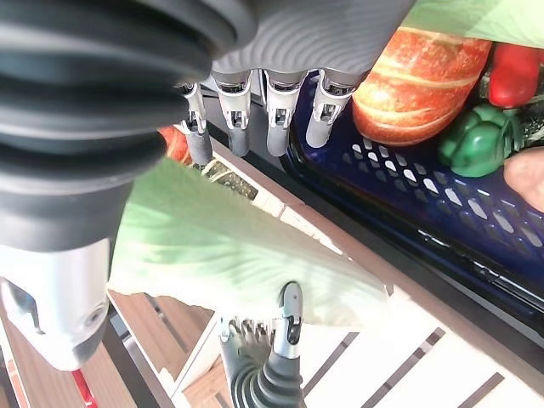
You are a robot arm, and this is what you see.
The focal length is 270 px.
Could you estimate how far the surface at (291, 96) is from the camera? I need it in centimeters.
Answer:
About 14.0 cm
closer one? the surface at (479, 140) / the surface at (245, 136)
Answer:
The surface at (245, 136)
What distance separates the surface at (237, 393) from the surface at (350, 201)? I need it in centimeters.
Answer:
About 25.8 cm
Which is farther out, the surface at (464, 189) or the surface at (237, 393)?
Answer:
The surface at (464, 189)
